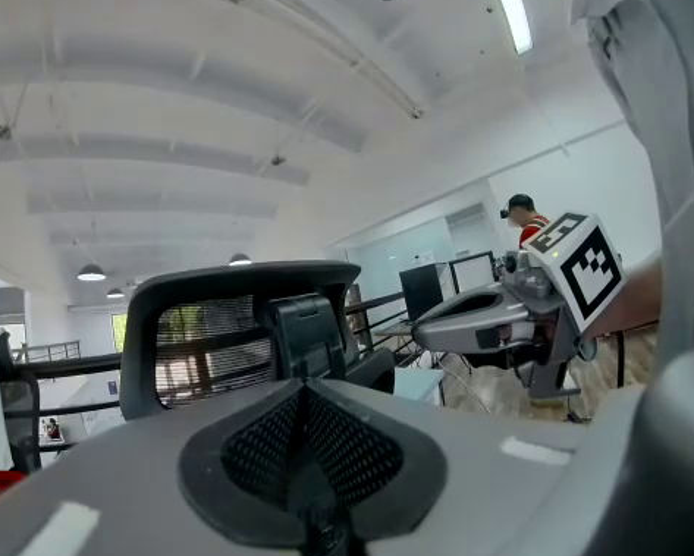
> Is the spot at <251, 94> or is the spot at <339, 154> the farther one from the camera?
the spot at <339, 154>
> In this picture, how far from the camera is the spot at <238, 245>?
5.51 m
> Need to know the nearer one: the spot at <119, 302> or the spot at <253, 115>.
the spot at <253, 115>
> depth from camera for the spot at <437, 112>
2.40 m
> Tell me how far into the scene the spot at <449, 181> sits, measured from the camera.
2.56 m
